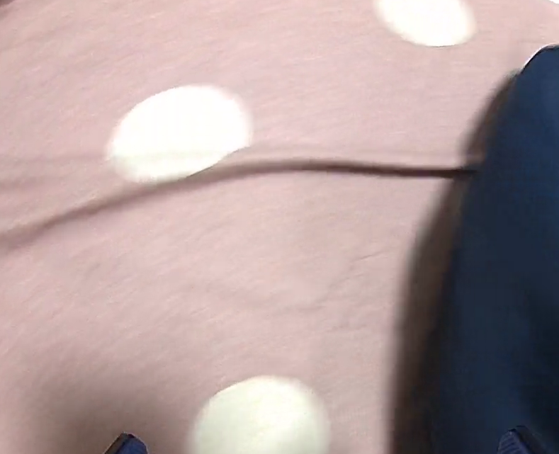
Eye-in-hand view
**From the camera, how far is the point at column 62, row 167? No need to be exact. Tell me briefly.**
Maybe 0.24 metres.

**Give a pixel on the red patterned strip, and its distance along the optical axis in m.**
This photo doesn't show any red patterned strip.

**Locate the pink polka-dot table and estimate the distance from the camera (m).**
column 185, row 270, 0.24 metres

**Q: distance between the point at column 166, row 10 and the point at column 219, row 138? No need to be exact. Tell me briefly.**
About 0.11 metres, straight-line.

